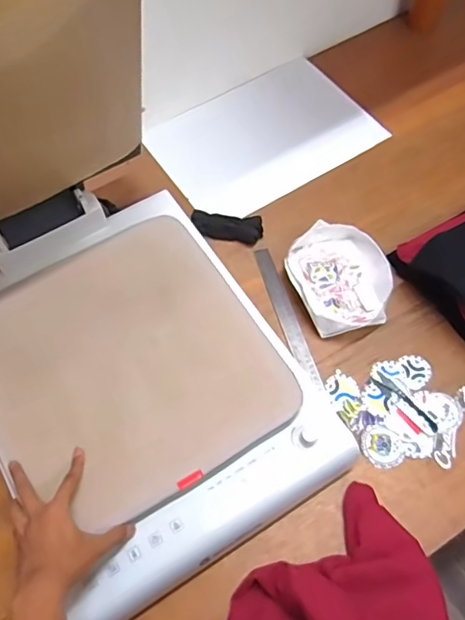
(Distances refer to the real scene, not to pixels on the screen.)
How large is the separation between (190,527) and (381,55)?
111.9 cm

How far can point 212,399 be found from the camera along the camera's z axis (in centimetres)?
71.2

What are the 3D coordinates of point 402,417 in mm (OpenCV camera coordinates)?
(257, 163, 785)

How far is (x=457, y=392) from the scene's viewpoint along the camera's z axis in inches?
31.83

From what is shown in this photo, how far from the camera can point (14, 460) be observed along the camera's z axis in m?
0.660

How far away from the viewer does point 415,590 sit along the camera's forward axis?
2.055ft

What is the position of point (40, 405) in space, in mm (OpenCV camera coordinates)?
(-262, 130, 702)

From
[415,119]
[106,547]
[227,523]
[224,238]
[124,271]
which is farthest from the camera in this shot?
[415,119]

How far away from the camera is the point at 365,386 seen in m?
0.814

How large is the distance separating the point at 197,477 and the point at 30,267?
1.383 ft

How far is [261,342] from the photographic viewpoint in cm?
74.0

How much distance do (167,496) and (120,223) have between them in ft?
1.443

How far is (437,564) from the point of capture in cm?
139.3

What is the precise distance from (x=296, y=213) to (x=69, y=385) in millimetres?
565

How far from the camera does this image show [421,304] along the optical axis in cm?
86.4

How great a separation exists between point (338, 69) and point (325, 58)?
0.043 meters

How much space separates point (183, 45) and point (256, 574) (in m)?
1.006

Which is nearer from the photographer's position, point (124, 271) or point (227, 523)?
point (227, 523)

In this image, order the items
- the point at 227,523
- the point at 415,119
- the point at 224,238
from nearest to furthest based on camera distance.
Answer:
the point at 227,523 → the point at 224,238 → the point at 415,119

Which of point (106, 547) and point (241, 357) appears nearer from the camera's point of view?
point (106, 547)

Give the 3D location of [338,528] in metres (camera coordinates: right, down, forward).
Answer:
(0.149, 0.305, 0.719)

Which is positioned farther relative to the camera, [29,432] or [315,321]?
[315,321]

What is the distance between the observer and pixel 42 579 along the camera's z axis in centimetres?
50.5
